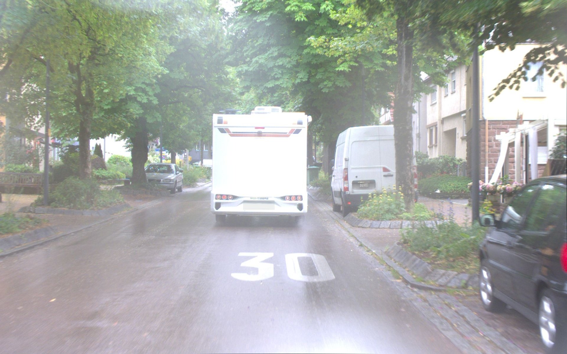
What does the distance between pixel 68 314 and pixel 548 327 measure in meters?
4.73

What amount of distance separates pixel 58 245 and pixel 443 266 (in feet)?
26.1

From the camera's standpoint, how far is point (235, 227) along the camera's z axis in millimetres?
23057

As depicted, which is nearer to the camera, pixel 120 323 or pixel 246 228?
pixel 120 323

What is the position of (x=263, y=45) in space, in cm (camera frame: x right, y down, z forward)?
(-68, -477, 3787)

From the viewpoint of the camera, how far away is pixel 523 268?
757 centimetres

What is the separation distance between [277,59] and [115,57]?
784 centimetres

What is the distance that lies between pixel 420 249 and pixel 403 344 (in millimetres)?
6546

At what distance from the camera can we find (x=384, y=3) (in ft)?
46.8

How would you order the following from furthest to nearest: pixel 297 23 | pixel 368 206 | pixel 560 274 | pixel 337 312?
pixel 297 23 > pixel 368 206 > pixel 337 312 > pixel 560 274

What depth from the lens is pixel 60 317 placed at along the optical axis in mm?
9836

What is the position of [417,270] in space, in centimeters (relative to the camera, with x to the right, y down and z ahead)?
(185, 131, 1376)

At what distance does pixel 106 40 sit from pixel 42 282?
12813mm

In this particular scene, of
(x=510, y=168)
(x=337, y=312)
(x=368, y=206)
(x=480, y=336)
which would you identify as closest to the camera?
(x=480, y=336)

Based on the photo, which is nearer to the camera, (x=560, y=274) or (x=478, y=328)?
(x=560, y=274)

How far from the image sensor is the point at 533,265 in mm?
7588

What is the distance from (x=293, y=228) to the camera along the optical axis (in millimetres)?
22982

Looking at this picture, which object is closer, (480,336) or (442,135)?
(480,336)

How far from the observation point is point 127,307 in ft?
34.1

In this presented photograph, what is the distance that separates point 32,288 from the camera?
1218 cm

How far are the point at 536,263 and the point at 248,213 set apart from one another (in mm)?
15580

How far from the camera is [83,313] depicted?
10190 millimetres

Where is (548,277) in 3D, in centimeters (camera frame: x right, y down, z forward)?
(200, 78, 761)
